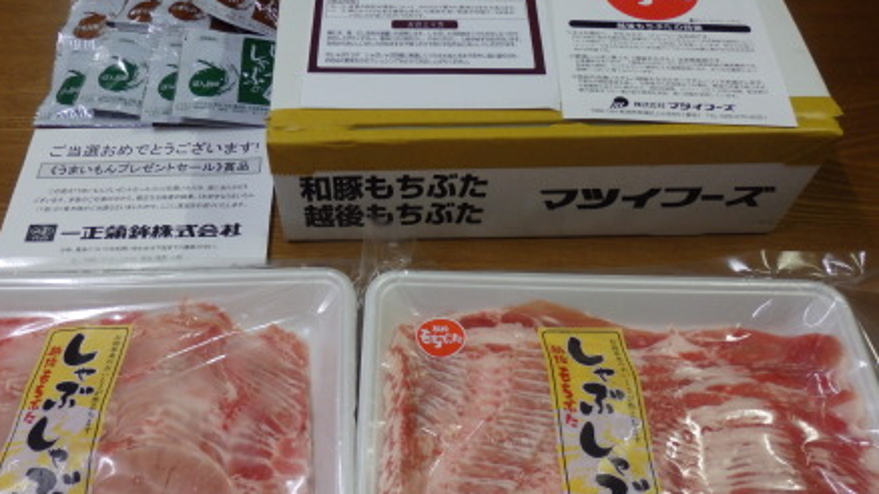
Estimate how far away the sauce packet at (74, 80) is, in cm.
54.7
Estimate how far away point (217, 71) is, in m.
0.531
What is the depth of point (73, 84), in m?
0.542
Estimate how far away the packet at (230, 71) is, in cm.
53.6
